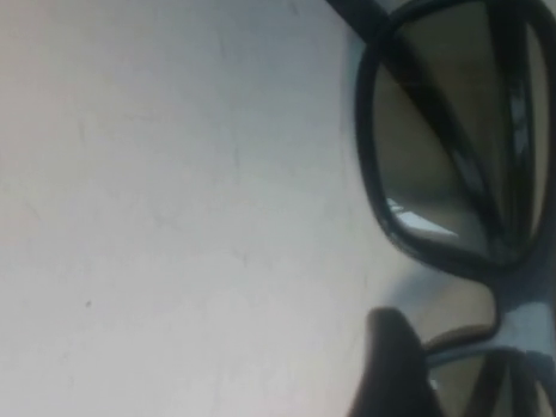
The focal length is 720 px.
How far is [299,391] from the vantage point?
200 millimetres

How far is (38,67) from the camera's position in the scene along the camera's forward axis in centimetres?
17.4

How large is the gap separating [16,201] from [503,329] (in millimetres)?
128

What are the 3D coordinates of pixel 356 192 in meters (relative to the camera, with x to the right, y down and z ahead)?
(0.021, -0.004, 0.190)

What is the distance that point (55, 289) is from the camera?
18.6cm

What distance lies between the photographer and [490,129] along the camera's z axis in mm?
181

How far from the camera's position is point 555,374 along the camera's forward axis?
0.627 feet

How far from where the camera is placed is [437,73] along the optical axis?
178mm

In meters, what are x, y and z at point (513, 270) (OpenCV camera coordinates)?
(0.060, 0.016, 0.185)

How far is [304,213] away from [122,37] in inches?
2.46

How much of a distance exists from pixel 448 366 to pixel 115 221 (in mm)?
95

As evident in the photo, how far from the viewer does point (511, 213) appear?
18.4cm

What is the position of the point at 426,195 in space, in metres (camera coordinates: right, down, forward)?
(0.038, -0.003, 0.184)

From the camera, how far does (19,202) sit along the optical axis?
180mm

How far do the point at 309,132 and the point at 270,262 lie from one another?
0.118 feet

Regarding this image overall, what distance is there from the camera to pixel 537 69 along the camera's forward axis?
17.8 centimetres

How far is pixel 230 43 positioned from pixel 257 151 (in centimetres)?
2.7
